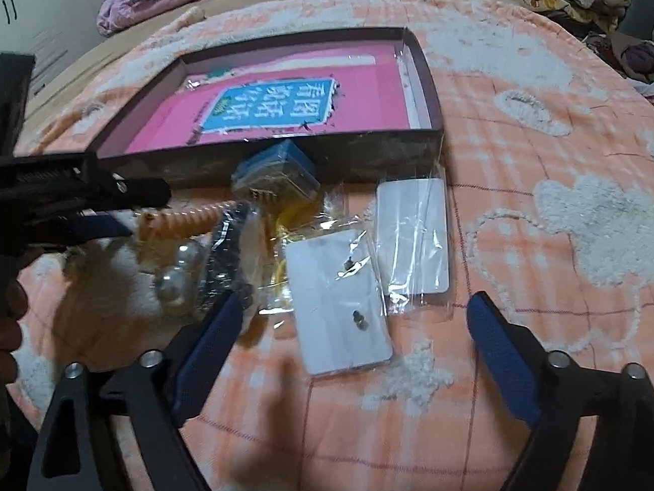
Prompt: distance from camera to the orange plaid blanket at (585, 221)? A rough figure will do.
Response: 17 cm or so.

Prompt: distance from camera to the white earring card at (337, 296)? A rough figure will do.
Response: 14 cm or so.

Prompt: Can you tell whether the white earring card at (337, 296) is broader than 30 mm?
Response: Yes.

